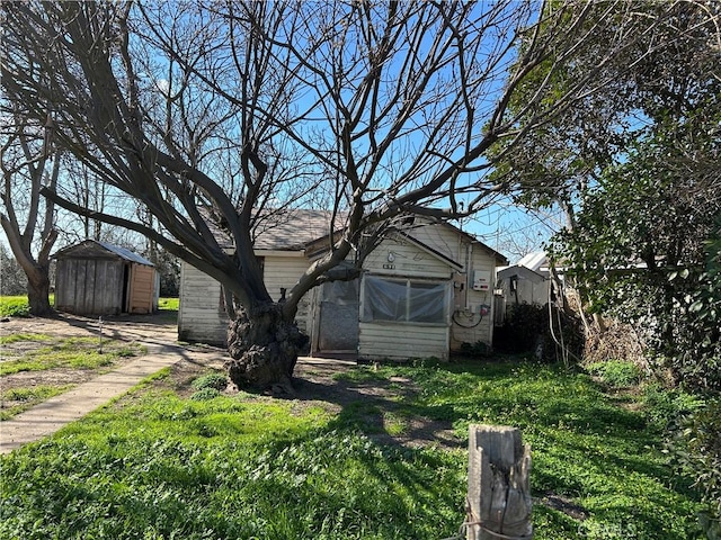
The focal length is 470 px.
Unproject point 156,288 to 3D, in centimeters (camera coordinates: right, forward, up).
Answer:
(-1020, 2355, -93)

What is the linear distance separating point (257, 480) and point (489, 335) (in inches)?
441

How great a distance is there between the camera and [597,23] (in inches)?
208

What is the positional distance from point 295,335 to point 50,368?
4.83m

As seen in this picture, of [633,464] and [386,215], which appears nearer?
[633,464]

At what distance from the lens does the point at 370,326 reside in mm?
12438

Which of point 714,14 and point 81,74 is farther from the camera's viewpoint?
point 81,74

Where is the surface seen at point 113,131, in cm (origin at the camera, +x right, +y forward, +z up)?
(-314, 600, 177)

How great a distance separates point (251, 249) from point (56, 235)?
41.1ft

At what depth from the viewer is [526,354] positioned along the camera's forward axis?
13633 millimetres

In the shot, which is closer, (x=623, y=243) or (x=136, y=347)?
(x=623, y=243)

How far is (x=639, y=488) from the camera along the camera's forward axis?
4035mm

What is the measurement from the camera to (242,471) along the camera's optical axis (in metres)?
4.19

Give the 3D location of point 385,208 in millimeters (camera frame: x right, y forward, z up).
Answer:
(362, 6734, 876)

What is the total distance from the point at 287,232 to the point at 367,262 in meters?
3.18

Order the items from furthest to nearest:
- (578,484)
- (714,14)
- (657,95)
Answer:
(657,95), (714,14), (578,484)

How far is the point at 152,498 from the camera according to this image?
3.61m

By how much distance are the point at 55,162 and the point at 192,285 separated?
531 centimetres

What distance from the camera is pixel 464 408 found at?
6781mm

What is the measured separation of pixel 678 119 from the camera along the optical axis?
22.2 feet

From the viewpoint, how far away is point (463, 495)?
3.82 metres

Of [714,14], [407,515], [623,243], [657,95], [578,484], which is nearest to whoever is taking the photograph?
[407,515]

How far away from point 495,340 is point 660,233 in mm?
9325
